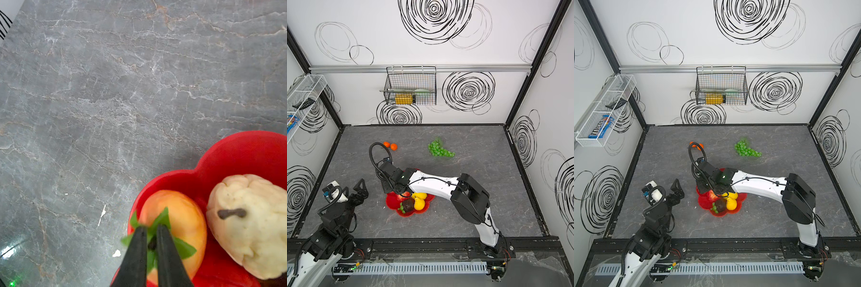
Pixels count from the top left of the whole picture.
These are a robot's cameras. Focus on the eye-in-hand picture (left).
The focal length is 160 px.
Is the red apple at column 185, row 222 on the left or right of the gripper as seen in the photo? Right.
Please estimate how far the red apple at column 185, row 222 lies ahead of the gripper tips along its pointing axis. 10 mm.
